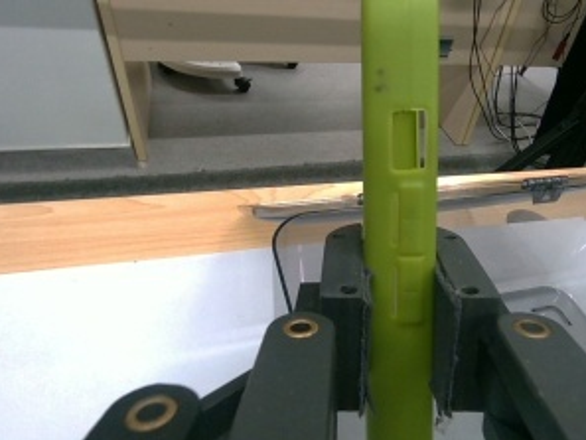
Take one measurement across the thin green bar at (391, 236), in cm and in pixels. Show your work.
Real size ≈ 1.4 cm
Opposite edges: (366, 236), (435, 236)
Size in the image = 435 - 366 = 69 px
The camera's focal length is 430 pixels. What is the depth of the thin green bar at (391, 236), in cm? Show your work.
Distance = focal length · real size / size in the image = 430 · 1.4 / 69 = 8.7 cm
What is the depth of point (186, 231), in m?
0.346
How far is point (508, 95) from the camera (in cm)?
167.2
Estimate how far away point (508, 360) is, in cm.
6.7
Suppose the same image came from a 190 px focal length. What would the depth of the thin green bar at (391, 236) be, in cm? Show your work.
Distance = focal length · real size / size in the image = 190 · 1.4 / 69 = 3.9 cm
